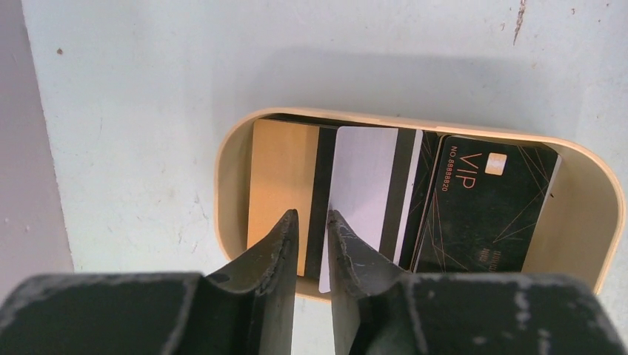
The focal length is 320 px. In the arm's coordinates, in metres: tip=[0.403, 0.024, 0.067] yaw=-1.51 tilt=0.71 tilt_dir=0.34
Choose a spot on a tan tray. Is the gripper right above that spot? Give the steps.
Tan tray: at (576, 237)
Spot straight below the gripper: (321, 204)
Error right in the image ≈ 0.127 m
Error up in the image ≈ -0.015 m
Image right, in the arm's axes = (cos(yaw), sin(yaw)) = (cos(-1.51), sin(-1.51)) = (0.061, -0.998)
Image up, in the arm's axes = (-sin(yaw), cos(yaw)) = (0.998, 0.061)
Move = error right × image right + error up × image up = 0.127 × (0.061, -0.998) + (-0.015) × (0.998, 0.061) = (-0.007, -0.128) m
Goal = tip + move = (0.403, 0.024) + (-0.007, -0.128) = (0.396, -0.104) m
Length of the move = √((-0.007)² + (-0.128)²) = 0.128 m
Lined up (within 0.02 m)? 0.128 ≥ 0.02, so no
